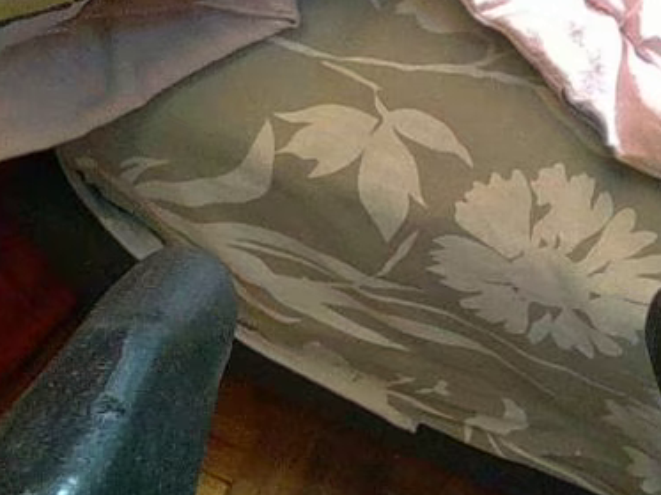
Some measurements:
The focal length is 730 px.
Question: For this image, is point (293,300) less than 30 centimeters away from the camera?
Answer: No

